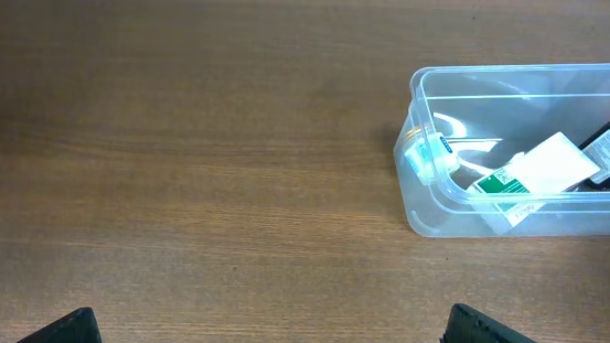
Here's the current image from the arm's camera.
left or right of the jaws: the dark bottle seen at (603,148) right
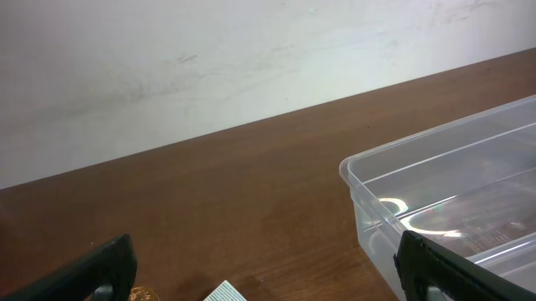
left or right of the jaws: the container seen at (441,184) right
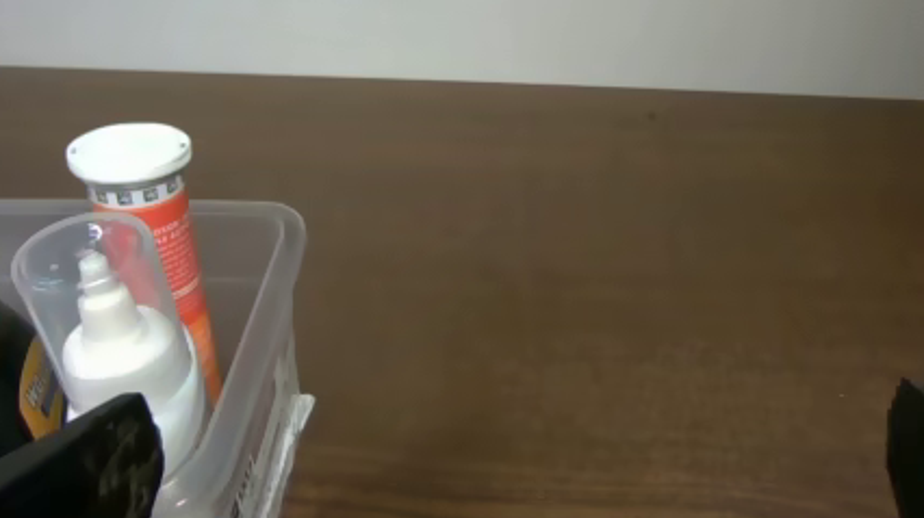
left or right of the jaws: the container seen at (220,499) left
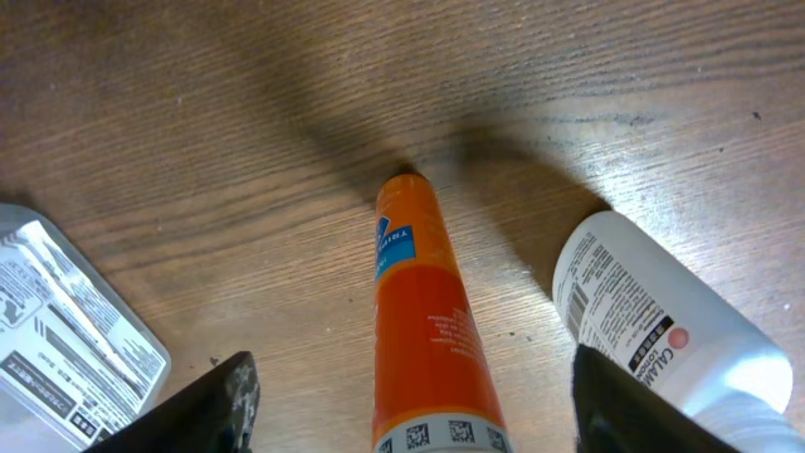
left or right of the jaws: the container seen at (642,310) right
